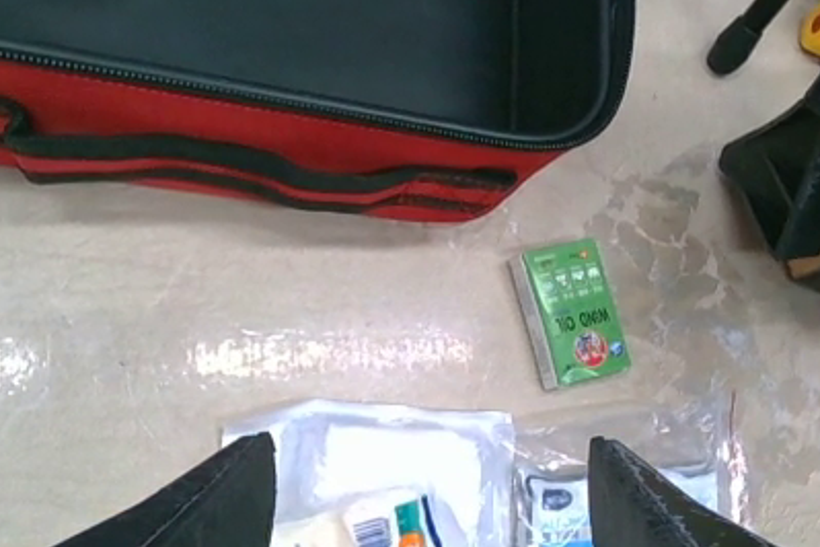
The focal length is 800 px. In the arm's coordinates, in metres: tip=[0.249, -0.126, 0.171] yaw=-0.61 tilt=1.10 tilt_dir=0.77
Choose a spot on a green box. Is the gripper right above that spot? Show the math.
Green box: pixel (564, 290)
Where the gripper would land: (301, 474)
Error right in the picture ≈ 0.103 m
Error up in the picture ≈ 0.076 m
Picture right, in the arm's axes = (cos(yaw), sin(yaw)) = (cos(-0.61), sin(-0.61)) = (0.820, -0.573)
Picture up, in the arm's axes = (-sin(yaw), cos(yaw)) = (0.573, 0.820)
Move = error right × picture right + error up × picture up = 0.103 × (0.820, -0.573) + 0.076 × (0.573, 0.820) = (0.128, 0.003) m
Target = tip + move = (0.249, -0.126) + (0.128, 0.003) = (0.377, -0.123) m
Distance to move = √(0.128² + 0.003²) = 0.128 m
Lined up (within 0.02 m)? 0.128 ≥ 0.02, so no
